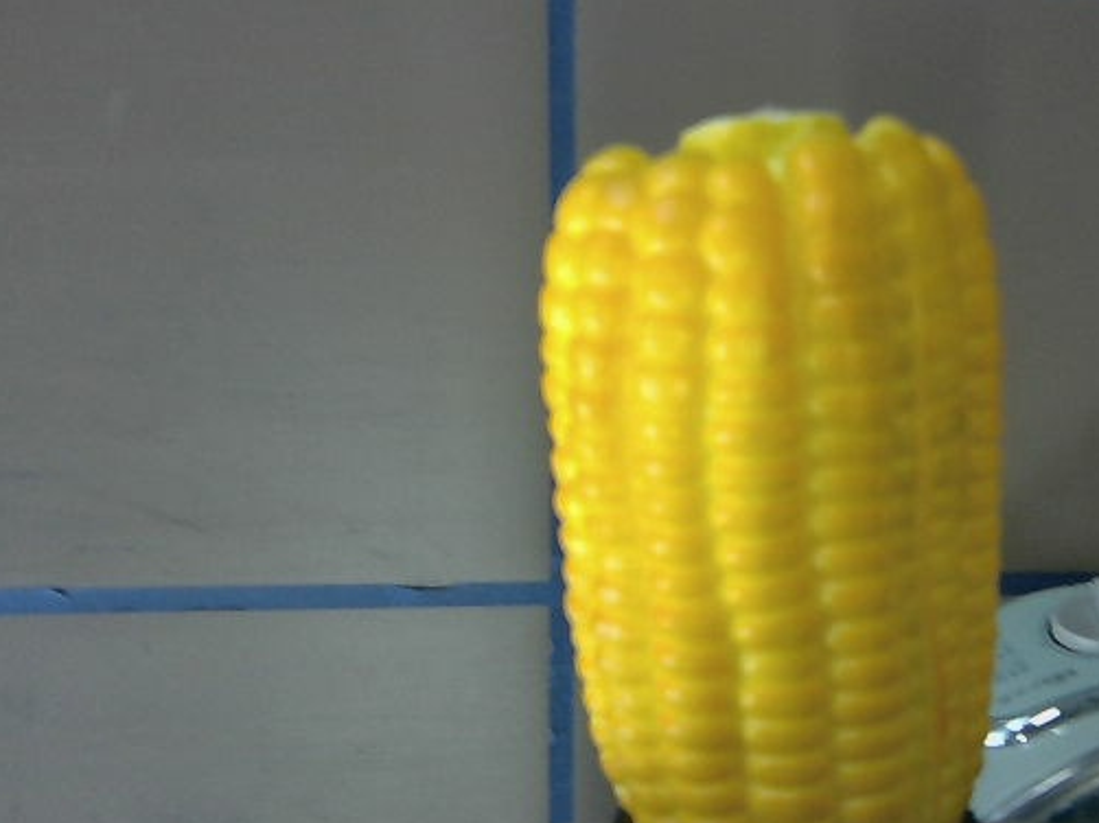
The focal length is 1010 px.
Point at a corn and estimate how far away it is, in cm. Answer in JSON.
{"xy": [771, 298], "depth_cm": 9.1}
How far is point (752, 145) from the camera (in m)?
0.098
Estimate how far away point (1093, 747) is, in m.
0.296
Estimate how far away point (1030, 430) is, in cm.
40.5
